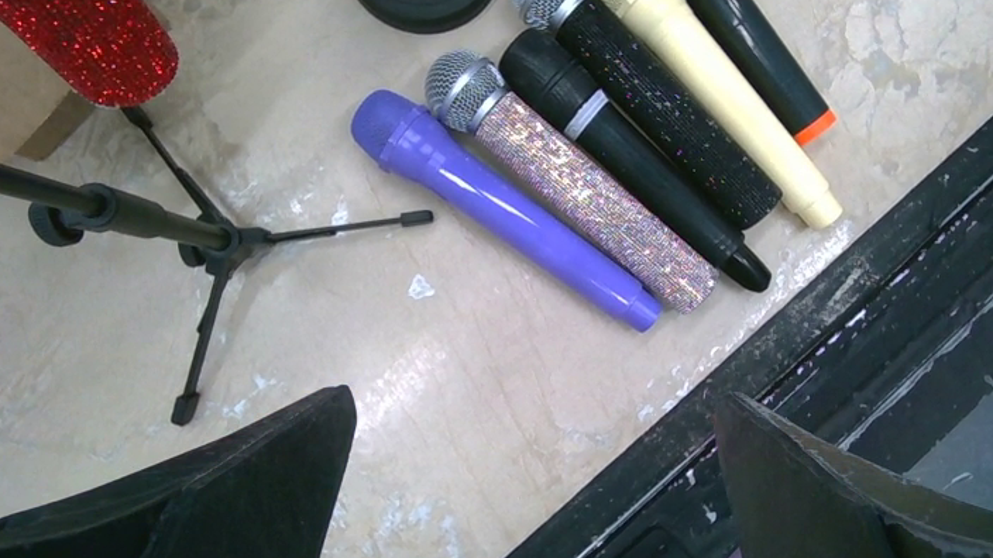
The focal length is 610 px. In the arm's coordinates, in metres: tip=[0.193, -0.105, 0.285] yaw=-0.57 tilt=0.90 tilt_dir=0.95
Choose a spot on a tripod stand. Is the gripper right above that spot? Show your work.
Tripod stand: at (71, 212)
Going straight down, the gripper lands at: (524, 357)
Gap right in the picture ≈ -0.189 m
Gap up in the picture ≈ 0.067 m
Picture right, in the arm's axes = (cos(yaw), sin(yaw)) = (cos(-0.57), sin(-0.57)) = (0.842, -0.540)
Picture up, in the arm's axes = (-sin(yaw), cos(yaw)) = (0.540, 0.842)
Move = gap right · picture right + gap up · picture up = -0.189 · (0.842, -0.540) + 0.067 · (0.540, 0.842) = (-0.123, 0.158) m
Target = tip + move = (0.193, -0.105) + (-0.123, 0.158) = (0.070, 0.053) m
Length of the move = √((-0.123)² + 0.158²) = 0.200 m
Lined up (within 0.02 m)? 0.200 ≥ 0.02, so no
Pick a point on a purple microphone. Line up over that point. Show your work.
Purple microphone: at (404, 138)
Going straight down, the gripper lands at: (524, 357)
Gap right in the picture ≈ -0.076 m
Gap up in the picture ≈ 0.137 m
Picture right, in the arm's axes = (cos(yaw), sin(yaw)) = (cos(-0.57), sin(-0.57)) = (0.842, -0.540)
Picture up, in the arm's axes = (-sin(yaw), cos(yaw)) = (0.540, 0.842)
Move = gap right · picture right + gap up · picture up = -0.076 · (0.842, -0.540) + 0.137 · (0.540, 0.842) = (0.010, 0.156) m
Target = tip + move = (0.193, -0.105) + (0.010, 0.156) = (0.203, 0.051) m
Length of the move = √(0.010² + 0.156²) = 0.156 m
Lined up before moving (within 0.02 m)? 0.156 ≥ 0.02, so no
